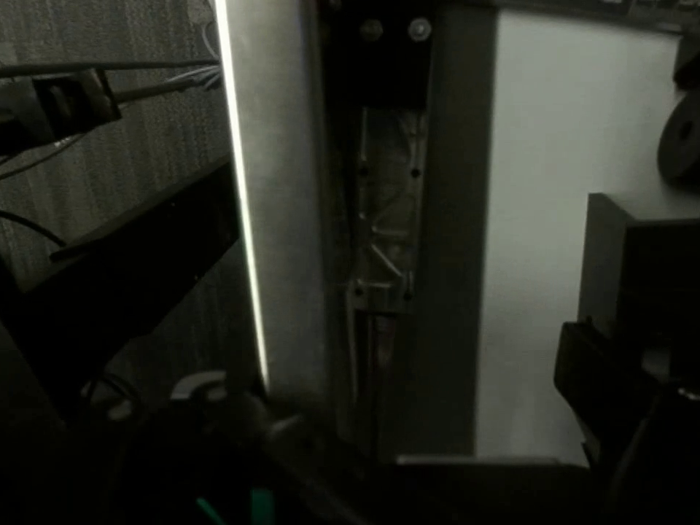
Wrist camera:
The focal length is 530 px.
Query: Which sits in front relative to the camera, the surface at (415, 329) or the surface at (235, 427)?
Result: The surface at (235, 427).
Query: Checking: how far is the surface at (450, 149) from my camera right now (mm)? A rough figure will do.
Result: ~165 mm.
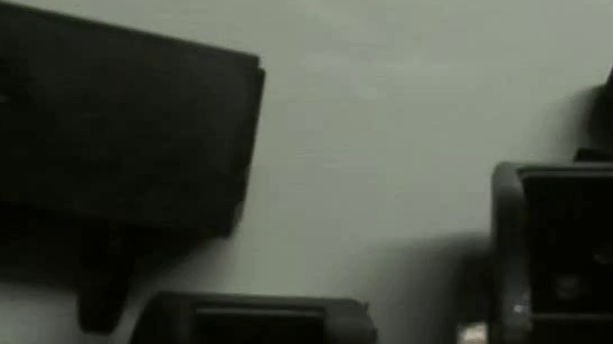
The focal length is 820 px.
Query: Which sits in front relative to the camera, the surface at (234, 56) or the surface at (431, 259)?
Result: The surface at (234, 56).
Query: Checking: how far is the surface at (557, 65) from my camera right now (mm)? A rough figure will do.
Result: ~177 mm.
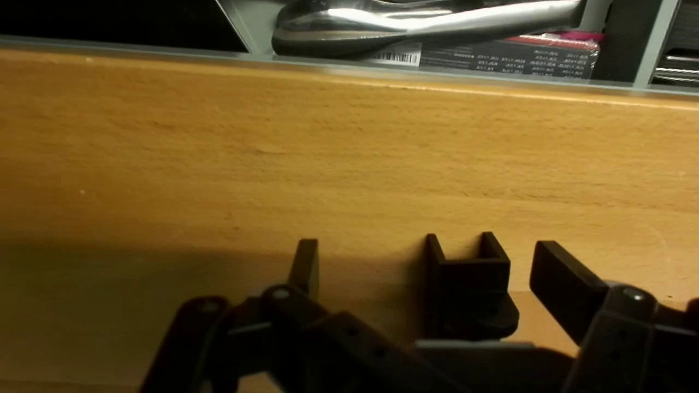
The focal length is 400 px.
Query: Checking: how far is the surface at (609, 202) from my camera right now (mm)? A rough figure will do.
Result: ~214 mm.
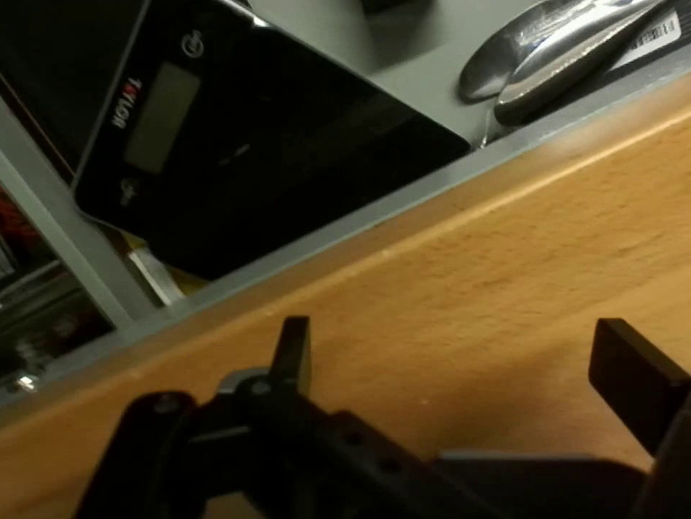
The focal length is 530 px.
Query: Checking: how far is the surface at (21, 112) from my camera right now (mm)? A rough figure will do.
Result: ~306 mm.
